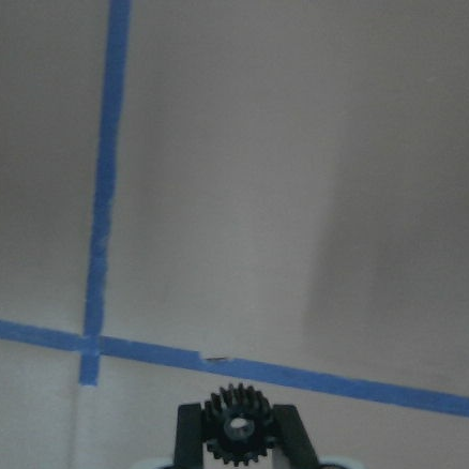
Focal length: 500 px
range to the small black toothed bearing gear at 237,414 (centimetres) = 14.5
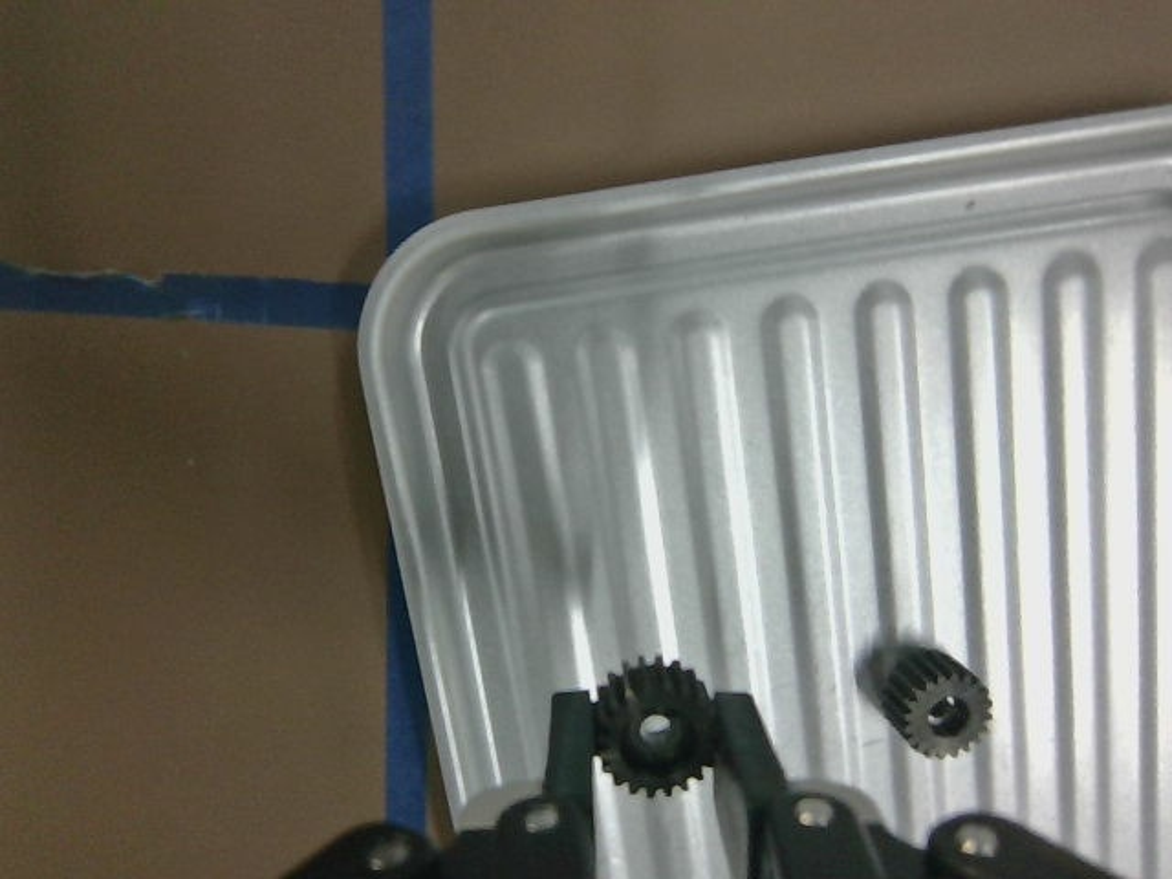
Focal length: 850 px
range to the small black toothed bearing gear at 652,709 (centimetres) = 14.7
